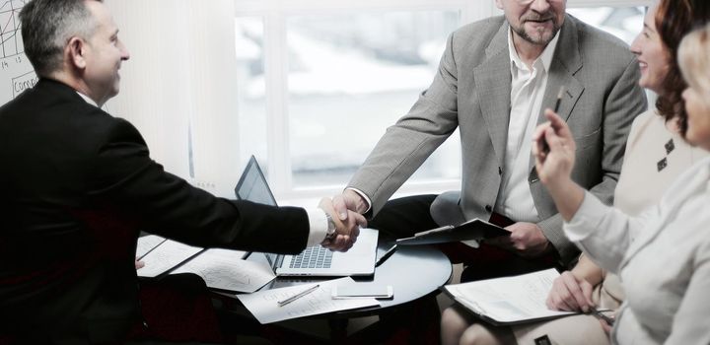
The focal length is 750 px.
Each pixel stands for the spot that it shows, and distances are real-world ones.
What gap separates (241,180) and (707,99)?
1426 mm

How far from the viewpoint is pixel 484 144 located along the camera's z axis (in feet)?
7.88

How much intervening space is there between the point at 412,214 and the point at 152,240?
874 mm

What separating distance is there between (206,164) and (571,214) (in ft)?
7.04

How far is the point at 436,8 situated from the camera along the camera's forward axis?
3.49 meters

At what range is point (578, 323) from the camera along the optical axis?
5.74 ft

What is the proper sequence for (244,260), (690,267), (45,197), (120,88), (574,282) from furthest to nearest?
(120,88) > (244,260) > (574,282) > (45,197) > (690,267)

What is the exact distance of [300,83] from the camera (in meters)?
3.66

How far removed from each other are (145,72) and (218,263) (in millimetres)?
1359

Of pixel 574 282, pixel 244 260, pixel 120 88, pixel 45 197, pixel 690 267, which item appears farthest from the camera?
pixel 120 88

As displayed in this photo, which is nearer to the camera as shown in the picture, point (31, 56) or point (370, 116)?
point (31, 56)

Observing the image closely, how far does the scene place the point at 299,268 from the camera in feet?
6.91

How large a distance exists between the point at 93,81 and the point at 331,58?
2038 mm

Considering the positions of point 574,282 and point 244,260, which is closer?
point 574,282

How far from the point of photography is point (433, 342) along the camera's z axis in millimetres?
2275

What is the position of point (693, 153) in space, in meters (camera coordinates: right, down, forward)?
(0.73, -0.04, 1.62)

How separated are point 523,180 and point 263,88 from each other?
1592 mm

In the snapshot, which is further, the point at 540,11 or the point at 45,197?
the point at 540,11

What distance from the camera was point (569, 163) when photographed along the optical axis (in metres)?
1.42

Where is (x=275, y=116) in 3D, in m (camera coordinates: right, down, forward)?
(-0.37, -0.26, 3.53)

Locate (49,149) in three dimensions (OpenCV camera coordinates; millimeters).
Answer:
(-632, -48, 1555)

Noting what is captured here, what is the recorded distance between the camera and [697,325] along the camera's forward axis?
3.94ft

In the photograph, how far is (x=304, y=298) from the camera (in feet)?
6.30
